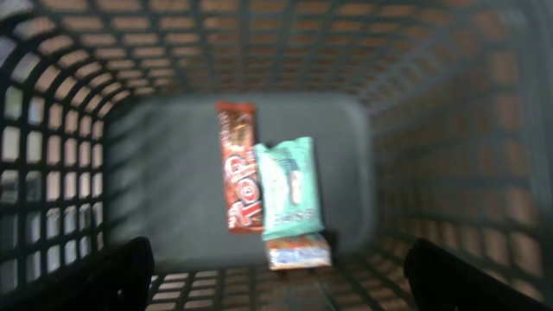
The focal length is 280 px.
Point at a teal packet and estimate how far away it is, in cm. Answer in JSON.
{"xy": [285, 161], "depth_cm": 38.1}
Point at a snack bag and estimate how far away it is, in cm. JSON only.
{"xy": [240, 178], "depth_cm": 36.6}
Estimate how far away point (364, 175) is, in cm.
40.9
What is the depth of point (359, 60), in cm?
32.3
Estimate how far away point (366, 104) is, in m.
0.42
